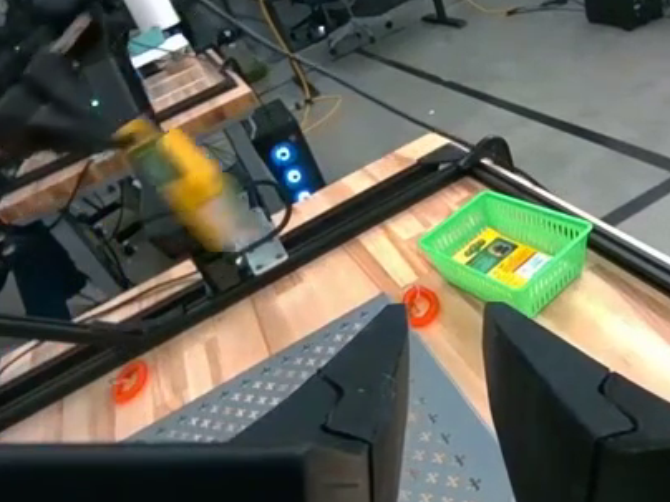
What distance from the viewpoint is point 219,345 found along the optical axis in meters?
0.679

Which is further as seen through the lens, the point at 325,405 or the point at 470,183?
the point at 470,183

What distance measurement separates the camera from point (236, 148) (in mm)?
1855

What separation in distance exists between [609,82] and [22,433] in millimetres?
2831

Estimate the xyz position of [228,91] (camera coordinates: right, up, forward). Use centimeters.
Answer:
(-29.6, 45.1, 156.8)

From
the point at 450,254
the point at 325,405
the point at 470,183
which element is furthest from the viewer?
the point at 470,183

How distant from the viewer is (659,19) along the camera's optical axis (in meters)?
2.991

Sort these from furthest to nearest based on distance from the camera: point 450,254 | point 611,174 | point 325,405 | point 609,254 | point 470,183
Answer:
point 611,174 > point 470,183 > point 450,254 > point 609,254 > point 325,405

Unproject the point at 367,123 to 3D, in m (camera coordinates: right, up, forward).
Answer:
(0.213, 0.809, 3.406)

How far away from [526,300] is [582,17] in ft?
12.187

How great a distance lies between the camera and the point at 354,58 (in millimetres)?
4762

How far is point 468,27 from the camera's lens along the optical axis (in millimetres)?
4272

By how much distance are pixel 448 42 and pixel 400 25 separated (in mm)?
1024

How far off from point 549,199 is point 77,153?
0.491 meters

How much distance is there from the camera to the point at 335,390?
0.070m

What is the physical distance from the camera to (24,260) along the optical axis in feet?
5.913

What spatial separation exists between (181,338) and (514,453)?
683 millimetres

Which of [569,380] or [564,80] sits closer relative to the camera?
[569,380]

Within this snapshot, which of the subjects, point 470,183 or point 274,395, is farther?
point 470,183

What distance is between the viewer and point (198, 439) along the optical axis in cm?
55.9

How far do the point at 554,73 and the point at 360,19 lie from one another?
259.3 cm

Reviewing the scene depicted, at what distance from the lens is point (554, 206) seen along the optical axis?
0.609 meters

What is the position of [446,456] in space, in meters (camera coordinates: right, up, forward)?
(0.092, -0.168, 0.435)
